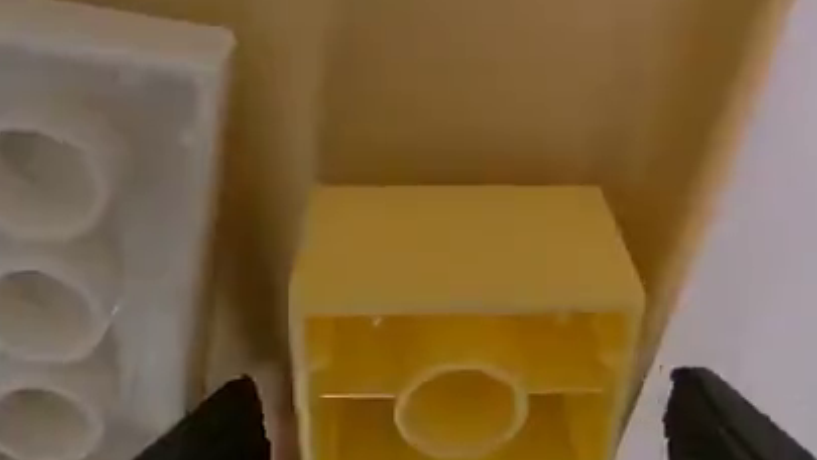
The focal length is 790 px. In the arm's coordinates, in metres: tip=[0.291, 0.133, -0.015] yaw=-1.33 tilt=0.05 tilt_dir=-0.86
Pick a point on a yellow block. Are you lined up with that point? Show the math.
Yellow block: at (469, 249)
Going straight down, the gripper lands at: (471, 416)
Gap right in the picture ≈ 0.000 m
Gap up in the picture ≈ 0.029 m
Picture right, in the arm's axes = (cos(yaw), sin(yaw)) = (cos(-1.33), sin(-1.33)) = (0.238, -0.971)
Picture up, in the arm's axes = (-sin(yaw), cos(yaw)) = (0.971, 0.238)
Move = gap right × picture right + gap up × picture up = 0.000 × (0.238, -0.971) + 0.029 × (0.971, 0.238) = (0.028, 0.007) m
New position = tip + move = (0.291, 0.133) + (0.028, 0.007) = (0.319, 0.140) m
Distance to move = √(0.028² + 0.007²) = 0.029 m
Lined up (within 0.02 m)? 0.029 ≥ 0.02, so no
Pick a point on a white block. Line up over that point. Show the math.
White block: at (41, 245)
Going straight down, the gripper lands at: (471, 416)
Gap right in the picture ≈ -0.044 m
Gap up in the picture ≈ 0.027 m
Picture right, in the arm's axes = (cos(yaw), sin(yaw)) = (cos(-1.33), sin(-1.33)) = (0.238, -0.971)
Picture up, in the arm's axes = (-sin(yaw), cos(yaw)) = (0.971, 0.238)
Move = gap right × picture right + gap up × picture up = -0.044 × (0.238, -0.971) + 0.027 × (0.971, 0.238) = (0.016, 0.049) m
New position = tip + move = (0.291, 0.133) + (0.016, 0.049) = (0.307, 0.182) m
Distance to move = √(0.016² + 0.049²) = 0.052 m
Already lined up (within 0.02 m)? 0.052 ≥ 0.02, so no
